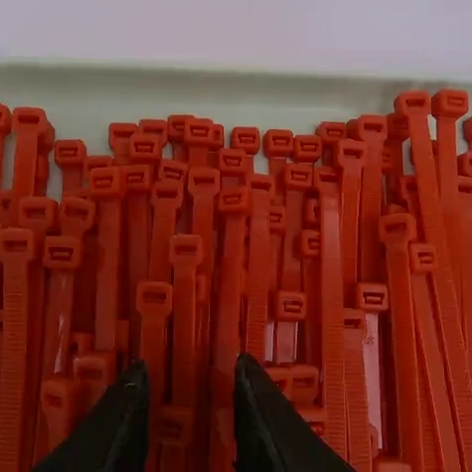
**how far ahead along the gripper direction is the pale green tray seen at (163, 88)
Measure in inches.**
approximately 3 in

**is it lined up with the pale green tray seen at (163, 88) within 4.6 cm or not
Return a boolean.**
false

